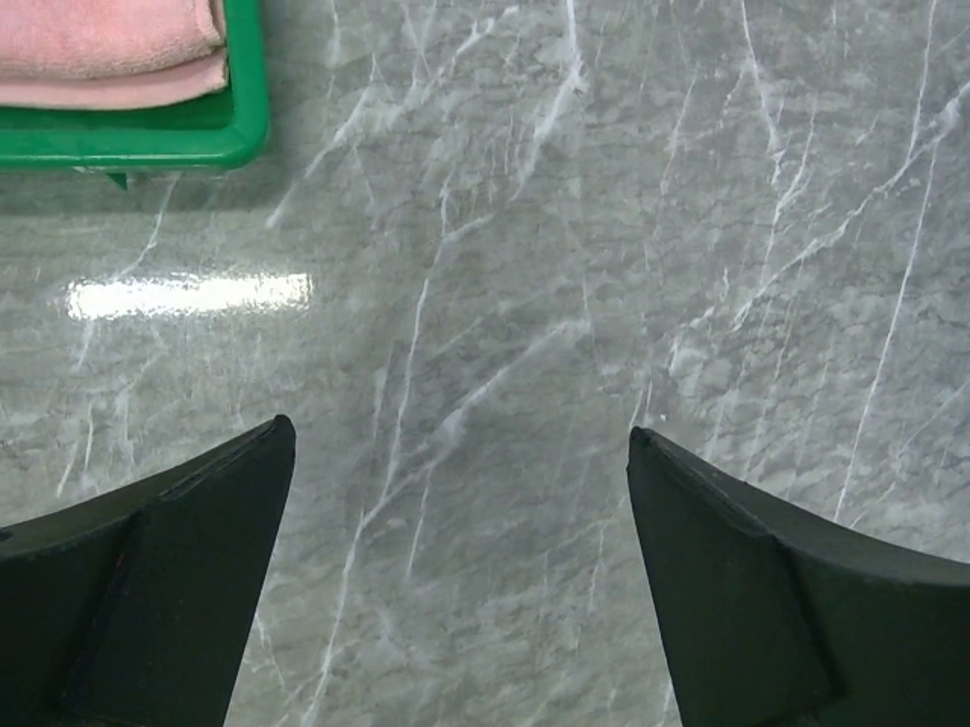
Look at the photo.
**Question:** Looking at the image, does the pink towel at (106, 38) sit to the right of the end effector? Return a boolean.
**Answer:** false

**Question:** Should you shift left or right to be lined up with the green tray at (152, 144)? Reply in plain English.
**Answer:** Left, no doubt.

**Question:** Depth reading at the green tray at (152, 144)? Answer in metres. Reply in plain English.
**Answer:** Somewhere near 0.205 meters.

